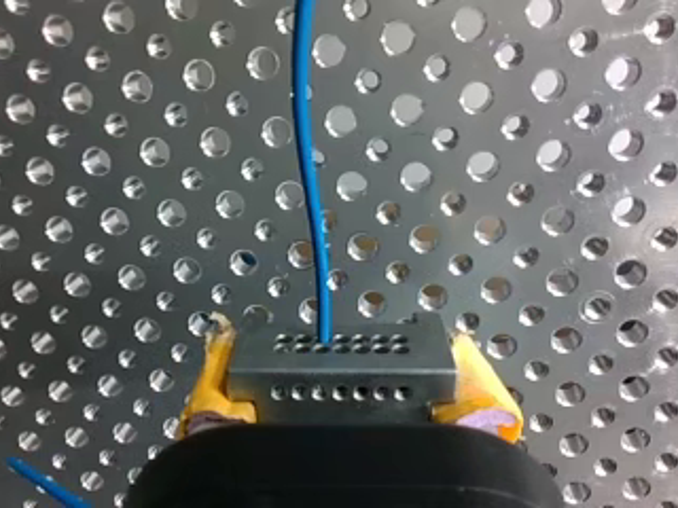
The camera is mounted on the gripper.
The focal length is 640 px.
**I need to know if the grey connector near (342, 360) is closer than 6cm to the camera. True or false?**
False

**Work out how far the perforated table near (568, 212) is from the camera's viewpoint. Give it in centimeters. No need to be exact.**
Estimated at 19cm.

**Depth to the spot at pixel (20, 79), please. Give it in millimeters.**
Somewhere near 200mm.

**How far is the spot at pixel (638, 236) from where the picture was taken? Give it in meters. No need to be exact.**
Roughly 0.19m from the viewpoint.

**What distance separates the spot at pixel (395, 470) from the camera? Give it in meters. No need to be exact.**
It's roughly 0.08m from the lens.

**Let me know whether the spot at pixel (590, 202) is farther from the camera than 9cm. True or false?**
True

